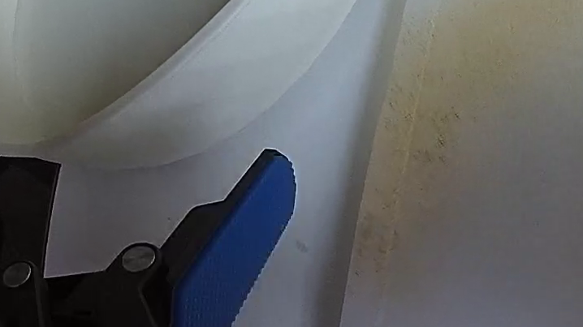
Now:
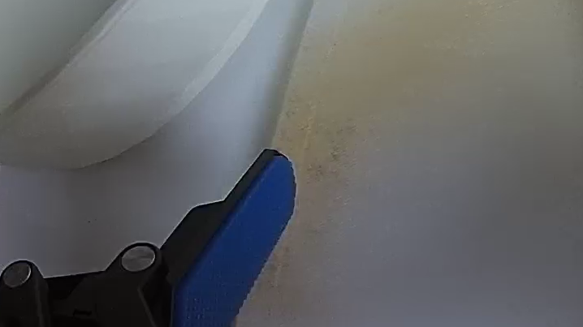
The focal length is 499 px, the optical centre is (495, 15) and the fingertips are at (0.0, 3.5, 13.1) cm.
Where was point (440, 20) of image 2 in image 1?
[532, 13]
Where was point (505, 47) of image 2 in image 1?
out of view
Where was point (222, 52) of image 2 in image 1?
[318, 45]
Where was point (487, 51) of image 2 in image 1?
[578, 42]
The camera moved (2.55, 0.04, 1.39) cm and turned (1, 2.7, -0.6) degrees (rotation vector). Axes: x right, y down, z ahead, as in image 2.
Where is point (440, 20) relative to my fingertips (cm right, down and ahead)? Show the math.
In image 1: (532, 13)
Lens distortion: small
Without the rotation = (532, 13) rotated by (-1, -2.7, 0.6) degrees = (508, 22)
Disparity in x = 508 − 440 = 68 px
Pixels from centre = 508 − 495 = 13 px
Depth = (focal length × move right − pixels from centre × move ahead) / disparity = (499 × 2.55 − 13 × 1.39) / 68 = (1272.45 − 18.07) / 68 = 1254.38 / 68 = 18.4 cm
Right of the camera = (x − centre x) × depth / focal length = (440 − 495) × 18.4 / 499 = -2.0 cm
Down from the camera = (y − centre y) × depth / focal length = (20 − 15) × 18.4 / 499 = 0.2 cm
Offset = (right, down, depth) − fingertips = (-2.0, 0.2, 18.4) − (0.0, 3.5, 13.1) = (-2.0, -3.3, 5.3) cm
Between the fingers? no
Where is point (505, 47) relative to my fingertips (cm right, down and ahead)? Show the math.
In image 1: out of view, so can't triangulate
Depth ≈ 17.5 cm
Right of the camera = (x − centre x) × depth / focal length = (505 − 495) × 17.5 / 499 = 0.4 cm
Down from the camera = (y − centre y) × depth / focal length = (47 − 15) × 17.5 / 499 = 1.1 cm
Offset = (right, down, depth) − fingertips = (0.4, 1.1, 17.5) − (0.0, 3.5, 13.1) = (0.4, -2.4, 4.4) cm
Between the fingers? no
